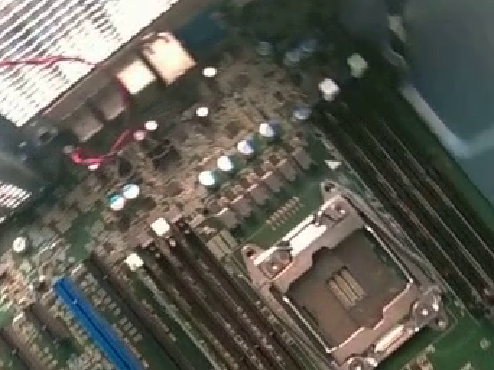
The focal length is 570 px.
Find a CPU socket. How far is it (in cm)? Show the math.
Location: (356, 298)
Edge pixels: (297, 225), (400, 346)
Apparent size = sqrt((400 - 297)^2 + (346 - 225)^2) = 159 px
Real size: about 8.5 cm
Depth = focal length * real size / apparent size = 570 * 8.5 / 159 = 30.5 cm
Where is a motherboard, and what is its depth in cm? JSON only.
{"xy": [257, 272], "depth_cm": 30.8}
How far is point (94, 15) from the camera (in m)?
0.235
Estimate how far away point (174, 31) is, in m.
0.297
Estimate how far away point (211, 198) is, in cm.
31.1
